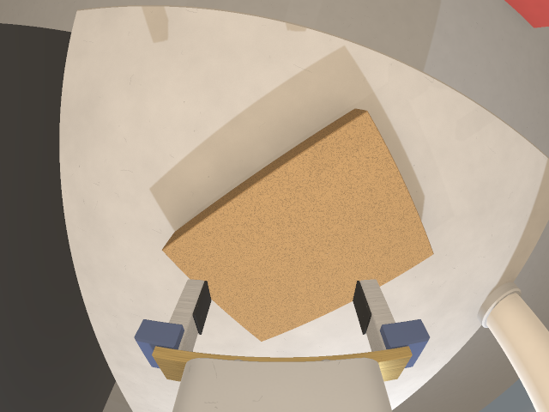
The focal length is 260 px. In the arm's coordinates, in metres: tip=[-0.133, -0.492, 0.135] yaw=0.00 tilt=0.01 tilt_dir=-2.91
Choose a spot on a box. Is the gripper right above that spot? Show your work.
Box: pixel (305, 231)
Going straight down, the gripper lands at: (282, 230)
Offset right in the picture ≈ 0.019 m
Offset up in the picture ≈ 0.000 m
Picture right, in the arm's axes = (cos(yaw), sin(yaw)) = (cos(0.00), sin(0.00)) = (1.000, 0.000)
Picture up, in the arm's axes = (-sin(yaw), cos(yaw)) = (0.000, 1.000)
Move = offset right × picture right + offset up × picture up = 0.019 × (1.000, 0.000) + 0.000 × (0.000, 1.000) = (0.019, 0.000) m
Target = tip + move = (-0.133, -0.492) + (0.019, 0.000) = (-0.114, -0.492) m
Length of the move = √(0.019² + 0.000²) = 0.019 m
Lined up (within 0.02 m)? 0.019 < 0.02, so yes
